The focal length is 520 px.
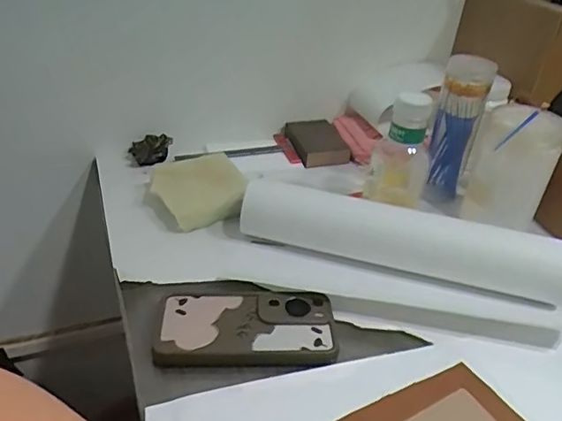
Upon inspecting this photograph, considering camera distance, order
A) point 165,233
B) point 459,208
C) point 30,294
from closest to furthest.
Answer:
1. point 165,233
2. point 459,208
3. point 30,294

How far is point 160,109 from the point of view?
2.144 feet

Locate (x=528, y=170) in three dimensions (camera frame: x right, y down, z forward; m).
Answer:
(0.275, -0.045, 0.581)

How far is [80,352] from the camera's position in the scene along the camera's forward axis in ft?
2.837

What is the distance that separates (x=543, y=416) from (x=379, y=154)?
1.025 ft

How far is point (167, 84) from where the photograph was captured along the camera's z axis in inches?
23.14

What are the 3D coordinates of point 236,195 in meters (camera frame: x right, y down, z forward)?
(-0.052, -0.018, 0.610)

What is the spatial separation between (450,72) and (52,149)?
457 millimetres

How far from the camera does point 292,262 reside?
582 millimetres

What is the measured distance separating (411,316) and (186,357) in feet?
0.712

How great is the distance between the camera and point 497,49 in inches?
31.07

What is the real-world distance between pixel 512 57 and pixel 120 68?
580mm

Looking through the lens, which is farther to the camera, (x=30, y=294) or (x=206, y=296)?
(x=30, y=294)

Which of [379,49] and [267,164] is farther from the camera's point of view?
[379,49]

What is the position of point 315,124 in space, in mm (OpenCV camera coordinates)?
(53, -130, 793)

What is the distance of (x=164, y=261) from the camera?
0.587 metres

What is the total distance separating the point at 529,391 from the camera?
453mm

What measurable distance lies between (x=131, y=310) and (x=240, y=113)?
15.84 inches

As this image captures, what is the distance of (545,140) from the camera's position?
1.866 feet

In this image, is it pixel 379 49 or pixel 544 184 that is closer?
pixel 544 184

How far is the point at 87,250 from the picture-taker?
81.1 centimetres

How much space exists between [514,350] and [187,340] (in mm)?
300

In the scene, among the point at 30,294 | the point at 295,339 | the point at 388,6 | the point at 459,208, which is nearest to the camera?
the point at 295,339
